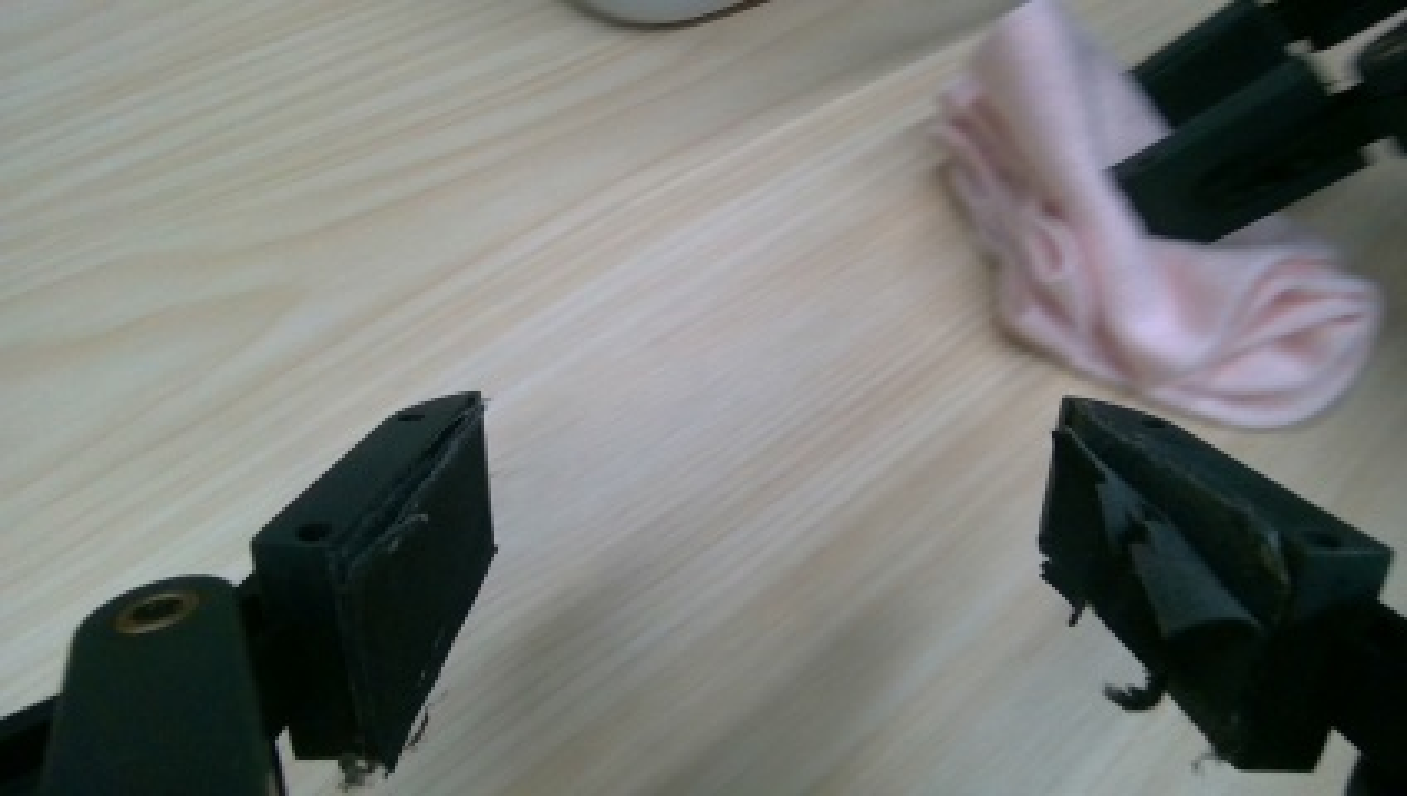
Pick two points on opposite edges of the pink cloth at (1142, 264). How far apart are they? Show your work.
Physical span ≈ 10.4 cm
Endpoints: (950, 91), (1310, 415)
Span in the image = √((1310 - 950)² + (415 - 91)²) = 484 px
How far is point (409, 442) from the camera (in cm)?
7.9
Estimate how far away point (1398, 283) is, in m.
0.173
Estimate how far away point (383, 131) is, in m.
0.171
